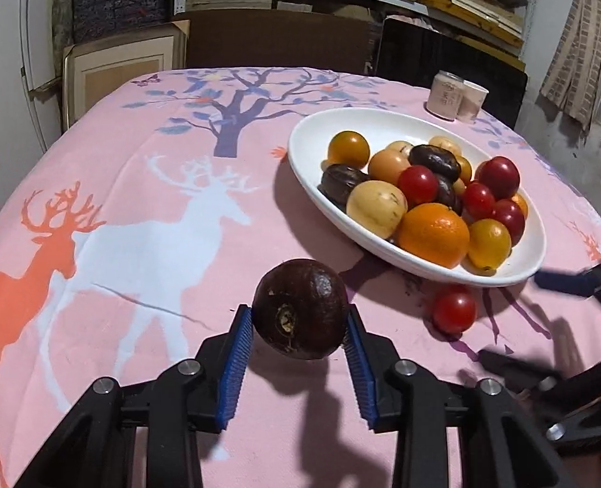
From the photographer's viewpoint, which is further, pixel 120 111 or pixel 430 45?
pixel 430 45

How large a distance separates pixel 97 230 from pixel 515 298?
1.065 ft

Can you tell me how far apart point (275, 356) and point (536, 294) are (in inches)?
8.80

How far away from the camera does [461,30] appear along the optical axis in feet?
3.538

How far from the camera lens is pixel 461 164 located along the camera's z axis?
24.4cm

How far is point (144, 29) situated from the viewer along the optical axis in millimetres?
871

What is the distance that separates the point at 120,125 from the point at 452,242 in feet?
1.226

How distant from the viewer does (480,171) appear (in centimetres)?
21.7

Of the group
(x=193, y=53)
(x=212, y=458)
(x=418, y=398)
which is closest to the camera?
(x=418, y=398)

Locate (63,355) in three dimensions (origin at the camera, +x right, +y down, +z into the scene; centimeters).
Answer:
(-13.0, 6.2, 11.1)

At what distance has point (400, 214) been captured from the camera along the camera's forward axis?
0.555ft

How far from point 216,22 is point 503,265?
1.347 m

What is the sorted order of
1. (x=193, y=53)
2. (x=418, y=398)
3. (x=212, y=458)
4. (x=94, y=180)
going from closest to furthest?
(x=418, y=398), (x=212, y=458), (x=94, y=180), (x=193, y=53)

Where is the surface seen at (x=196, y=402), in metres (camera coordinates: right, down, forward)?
(-0.028, 0.043, 0.067)

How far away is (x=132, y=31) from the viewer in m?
0.860

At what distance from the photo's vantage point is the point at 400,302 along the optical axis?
0.173 meters

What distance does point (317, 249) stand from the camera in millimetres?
195

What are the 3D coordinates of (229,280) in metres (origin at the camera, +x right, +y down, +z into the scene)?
(-0.041, 0.021, 0.165)

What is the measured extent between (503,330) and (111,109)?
525 millimetres

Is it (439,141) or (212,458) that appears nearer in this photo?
(212,458)

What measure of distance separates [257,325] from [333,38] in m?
1.369

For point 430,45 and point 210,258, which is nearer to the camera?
point 210,258

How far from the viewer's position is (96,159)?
0.229 metres
